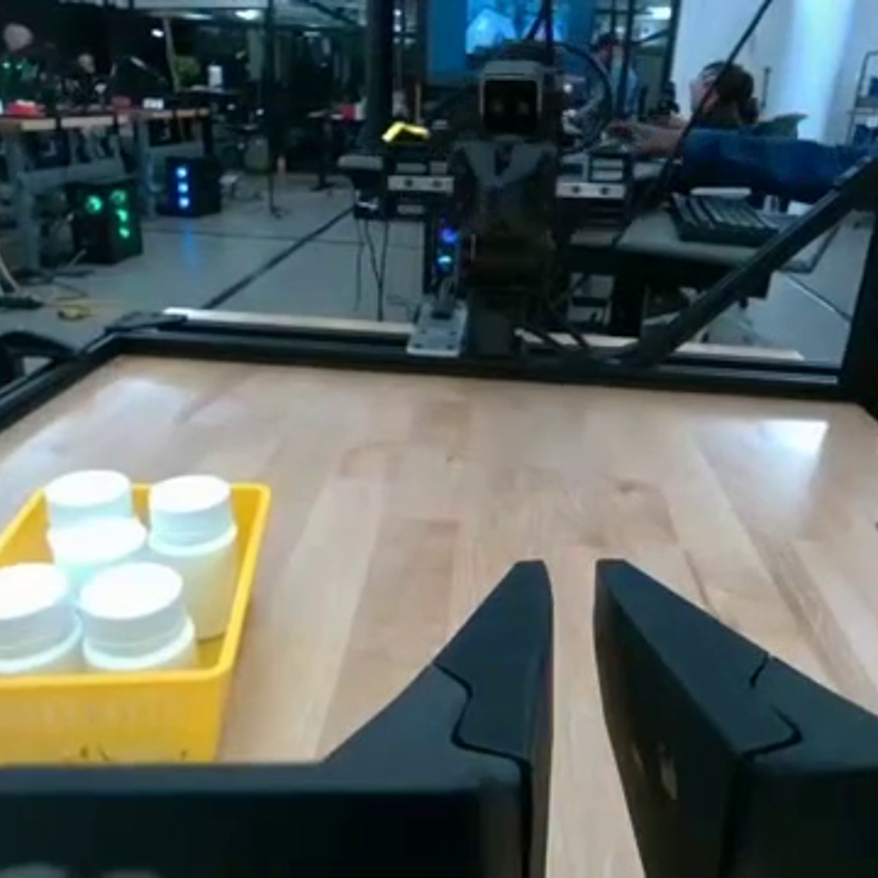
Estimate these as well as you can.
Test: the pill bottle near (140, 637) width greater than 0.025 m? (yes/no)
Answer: Yes.
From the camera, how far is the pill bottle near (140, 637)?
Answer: I'd say 0.288 m.
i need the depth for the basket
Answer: About 0.284 m from the camera.
